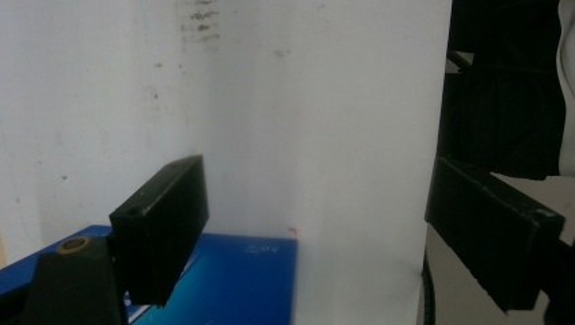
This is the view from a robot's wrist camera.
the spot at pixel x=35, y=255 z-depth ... 10.6 in
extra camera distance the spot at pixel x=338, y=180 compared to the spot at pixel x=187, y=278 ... 2.3 in
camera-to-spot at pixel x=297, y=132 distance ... 12.1 in
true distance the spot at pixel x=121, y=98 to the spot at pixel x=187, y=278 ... 7.9 in
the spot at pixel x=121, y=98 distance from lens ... 12.3 in
